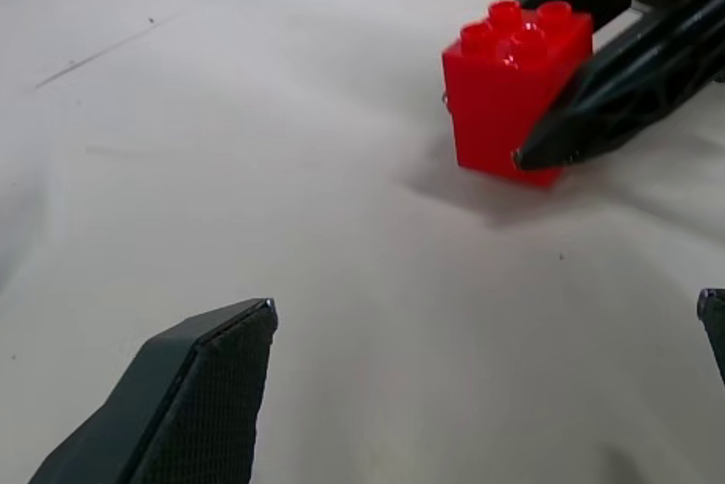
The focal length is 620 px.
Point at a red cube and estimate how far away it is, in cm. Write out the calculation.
Location: (516, 91)
Opposite edges: (485, 172), (528, 9)
Span in pixels = sqrt((528 - 485)**2 + (172 - 9)**2) = 169 px
Physical span ~ 4.6 cm
Distance = focal length * physical span / span in pixels = 620 * 4.6 / 169 = 16.9 cm
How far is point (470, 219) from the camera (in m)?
0.180
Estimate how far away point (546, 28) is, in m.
0.161
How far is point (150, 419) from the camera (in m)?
0.064
